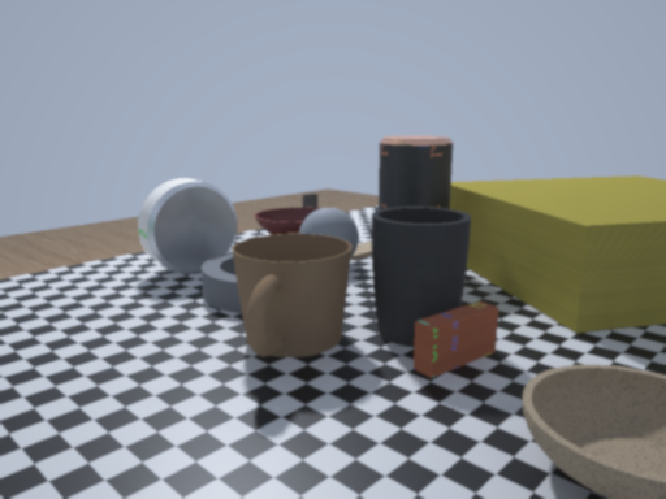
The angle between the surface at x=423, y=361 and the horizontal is 90°.
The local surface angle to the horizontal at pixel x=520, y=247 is 90°.
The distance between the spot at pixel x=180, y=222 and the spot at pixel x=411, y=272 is 0.238 m.
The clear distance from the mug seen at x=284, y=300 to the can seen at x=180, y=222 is 0.133 m.
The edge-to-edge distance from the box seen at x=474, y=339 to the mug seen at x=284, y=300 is 0.052 m.
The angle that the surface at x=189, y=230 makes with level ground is 90°.
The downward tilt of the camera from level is 14°.
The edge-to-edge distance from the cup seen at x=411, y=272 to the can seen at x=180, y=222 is 0.185 m.
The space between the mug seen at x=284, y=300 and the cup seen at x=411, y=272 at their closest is 0.014 m.
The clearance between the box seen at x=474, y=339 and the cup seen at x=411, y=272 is 0.010 m.
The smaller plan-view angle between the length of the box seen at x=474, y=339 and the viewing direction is 53°.
